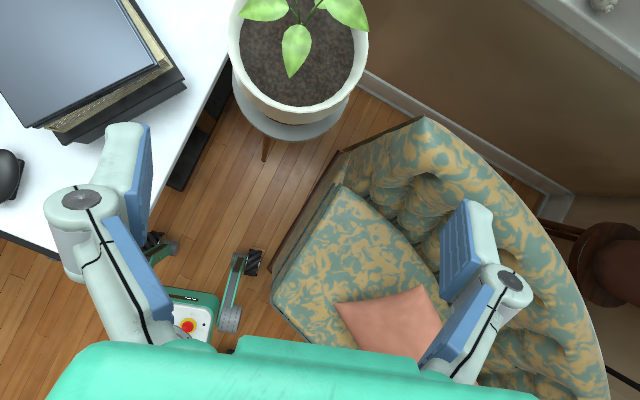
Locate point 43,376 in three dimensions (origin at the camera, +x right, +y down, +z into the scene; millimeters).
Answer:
(-1120, 715, 1214)

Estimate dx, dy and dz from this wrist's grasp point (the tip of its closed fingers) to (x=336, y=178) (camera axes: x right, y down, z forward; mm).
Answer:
(55, -62, 820)

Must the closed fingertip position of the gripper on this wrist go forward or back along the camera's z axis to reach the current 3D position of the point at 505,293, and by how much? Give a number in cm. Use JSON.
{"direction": "back", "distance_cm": 4.0}

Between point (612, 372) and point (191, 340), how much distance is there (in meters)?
1.17

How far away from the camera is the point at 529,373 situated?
2.514 ft

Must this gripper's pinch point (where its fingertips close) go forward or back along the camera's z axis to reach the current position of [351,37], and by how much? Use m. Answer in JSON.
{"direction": "forward", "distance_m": 0.373}

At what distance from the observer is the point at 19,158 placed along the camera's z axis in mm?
566

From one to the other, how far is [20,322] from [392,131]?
5.181 feet

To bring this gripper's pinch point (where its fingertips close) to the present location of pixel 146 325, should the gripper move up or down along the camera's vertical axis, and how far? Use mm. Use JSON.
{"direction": "down", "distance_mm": 31}

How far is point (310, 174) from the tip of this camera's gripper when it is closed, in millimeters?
1185

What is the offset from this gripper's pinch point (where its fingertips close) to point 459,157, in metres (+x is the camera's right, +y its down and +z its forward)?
(0.241, -0.067, 0.384)

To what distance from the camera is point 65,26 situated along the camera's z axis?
449 mm

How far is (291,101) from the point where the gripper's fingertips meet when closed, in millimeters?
401

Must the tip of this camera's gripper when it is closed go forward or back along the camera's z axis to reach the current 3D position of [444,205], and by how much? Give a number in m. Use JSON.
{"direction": "forward", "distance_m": 0.461}

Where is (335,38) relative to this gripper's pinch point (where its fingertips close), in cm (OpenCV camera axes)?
(2.9, -26.1, 36.9)

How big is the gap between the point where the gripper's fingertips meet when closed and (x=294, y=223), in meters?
1.00

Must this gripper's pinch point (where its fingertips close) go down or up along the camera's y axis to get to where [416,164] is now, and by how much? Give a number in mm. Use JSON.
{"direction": "up", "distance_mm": 57}

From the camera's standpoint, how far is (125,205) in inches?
3.26

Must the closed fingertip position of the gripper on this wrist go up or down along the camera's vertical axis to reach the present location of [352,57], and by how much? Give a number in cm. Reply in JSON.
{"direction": "up", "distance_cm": 23.3}

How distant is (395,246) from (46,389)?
4.980 ft
